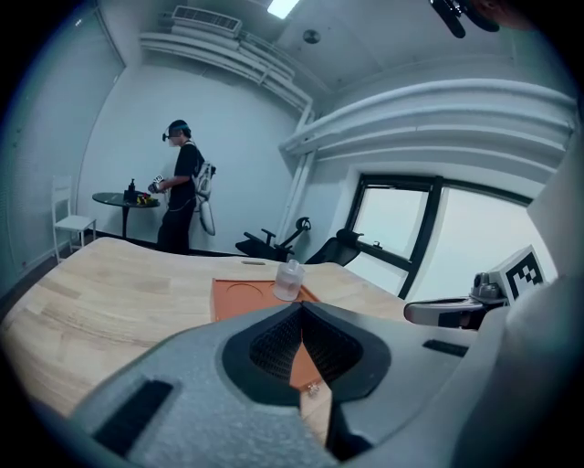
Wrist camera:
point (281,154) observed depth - 206 centimeters
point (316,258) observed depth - 141 centimeters
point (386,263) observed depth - 125 centimeters
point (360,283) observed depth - 75 centimeters
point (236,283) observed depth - 31 centimeters
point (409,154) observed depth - 96 centimeters
